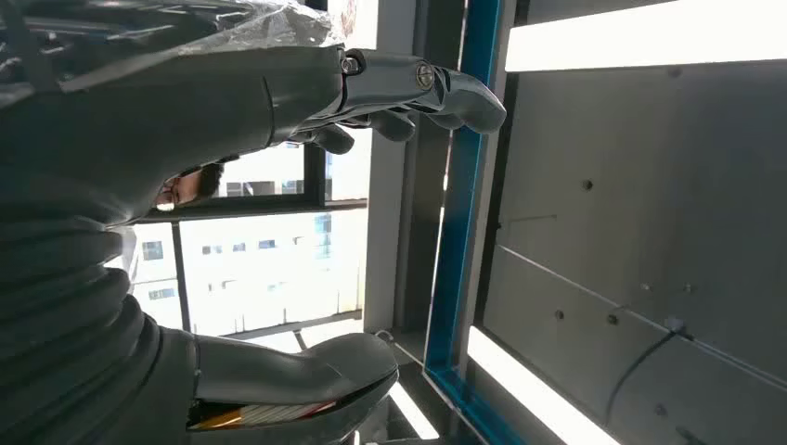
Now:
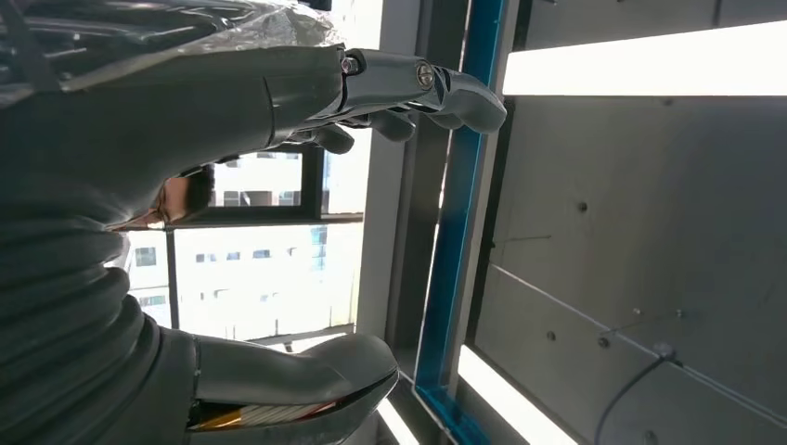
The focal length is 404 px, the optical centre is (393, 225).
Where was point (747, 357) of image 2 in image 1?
[758, 328]
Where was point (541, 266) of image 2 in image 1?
[548, 245]
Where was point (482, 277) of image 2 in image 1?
[488, 258]
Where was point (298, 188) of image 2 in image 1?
[300, 177]
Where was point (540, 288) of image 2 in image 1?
[547, 268]
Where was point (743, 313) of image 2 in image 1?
[754, 285]
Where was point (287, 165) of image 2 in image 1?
[288, 153]
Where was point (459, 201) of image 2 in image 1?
[464, 183]
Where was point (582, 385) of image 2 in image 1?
[591, 362]
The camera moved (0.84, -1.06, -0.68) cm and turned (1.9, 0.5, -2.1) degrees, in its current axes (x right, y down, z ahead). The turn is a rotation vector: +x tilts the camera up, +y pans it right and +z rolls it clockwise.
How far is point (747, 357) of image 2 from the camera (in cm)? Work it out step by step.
Match in image 1: (758, 328)
Lens distortion: small
Without the rotation = (758, 328) rotated by (-1.9, -0.5, 2.1) degrees = (751, 355)
Parallax in x = 751 - 747 = 4 px, too small to triangulate
Depth by eye: about 144.7 cm
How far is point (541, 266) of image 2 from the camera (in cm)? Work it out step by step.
Match in image 1: (548, 245)
Lens distortion: small
Without the rotation = (548, 245) rotated by (-1.9, -0.5, 2.1) degrees = (543, 264)
Parallax in x = 543 - 541 = 2 px, too small to triangulate
Depth by eye: about 223.4 cm
